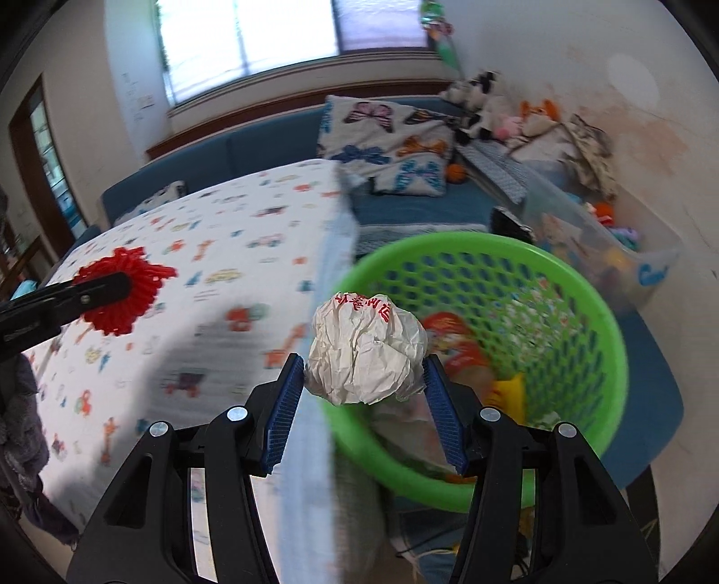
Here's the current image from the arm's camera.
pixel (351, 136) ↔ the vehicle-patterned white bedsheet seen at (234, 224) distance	33.8in.
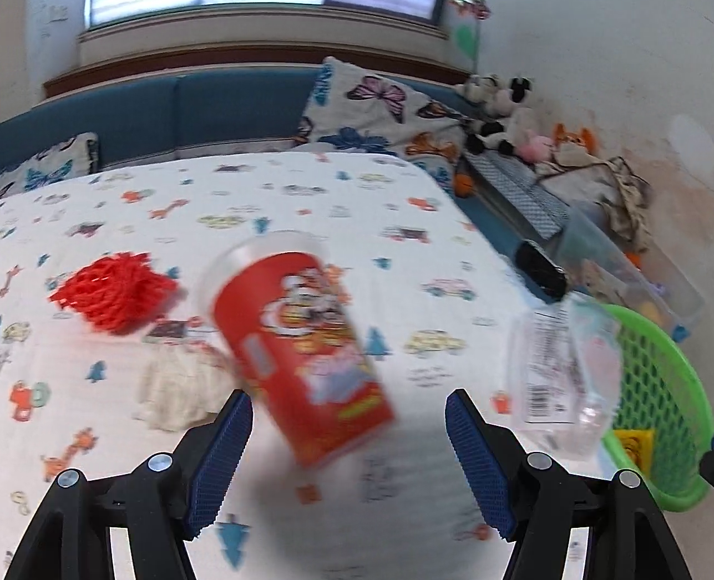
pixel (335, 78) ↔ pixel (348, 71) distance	2.0in.
